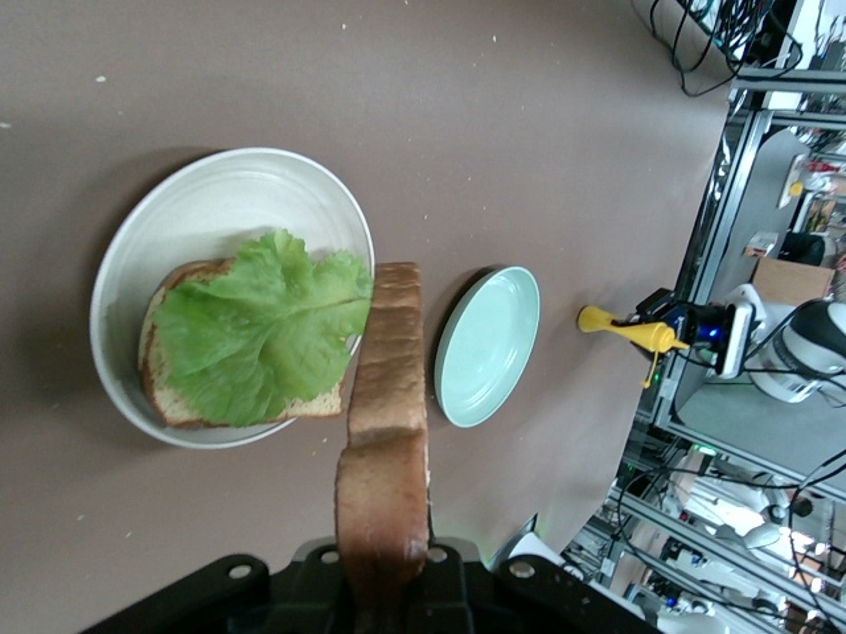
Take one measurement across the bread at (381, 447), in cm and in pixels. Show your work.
Physical size: about 1.7 cm
Edges: (346, 447), (426, 447)
Apparent size = 426 - 346 = 80 px
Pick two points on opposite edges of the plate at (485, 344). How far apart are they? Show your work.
Physical size: about 19.8 cm
Edges: (456, 425), (515, 266)
Apparent size = sqrt((515 - 456)^2 + (425 - 266)^2) = 170 px
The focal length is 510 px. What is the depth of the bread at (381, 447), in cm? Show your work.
Distance = focal length * physical size / apparent size = 510 * 1.7 / 80 = 10.8 cm
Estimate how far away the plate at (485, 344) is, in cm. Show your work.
Distance = focal length * physical size / apparent size = 510 * 19.8 / 170 = 59.4 cm
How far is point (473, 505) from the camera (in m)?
0.79
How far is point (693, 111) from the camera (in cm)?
101.8
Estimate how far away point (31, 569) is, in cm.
30.0
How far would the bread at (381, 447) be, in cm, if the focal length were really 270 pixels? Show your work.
Distance = focal length * physical size / apparent size = 270 * 1.7 / 80 = 5.7 cm
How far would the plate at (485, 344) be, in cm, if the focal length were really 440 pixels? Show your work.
Distance = focal length * physical size / apparent size = 440 * 19.8 / 170 = 51.2 cm
